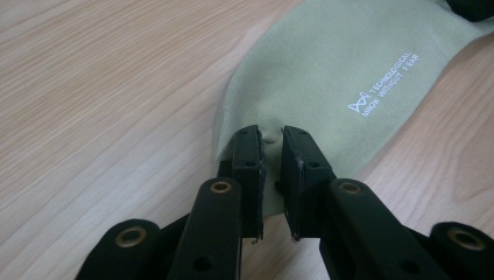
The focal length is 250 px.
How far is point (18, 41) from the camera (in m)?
0.133
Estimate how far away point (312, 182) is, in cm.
7.4
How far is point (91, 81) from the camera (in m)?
0.127
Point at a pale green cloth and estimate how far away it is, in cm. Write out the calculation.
Location: (338, 72)
Opposite edges: (278, 22), (394, 132)
Size in the image = √((394 − 278)² + (132 − 22)²) = 160 px
True size ≈ 7.5 cm
Depth = focal length × true size / size in the image = 250 × 7.5 / 160 = 11.7 cm
